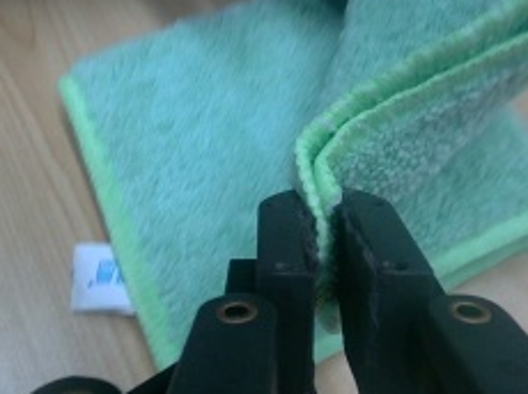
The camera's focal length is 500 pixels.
### If I add a logo on one half, which half keeps it off the white care label seen at (99, 296), left or right?
1. left 2. right
2. right

### Which way should the white care label seen at (99, 296) slide to get closer to the centre of the photo, right or left?
1. right 2. left
1. right

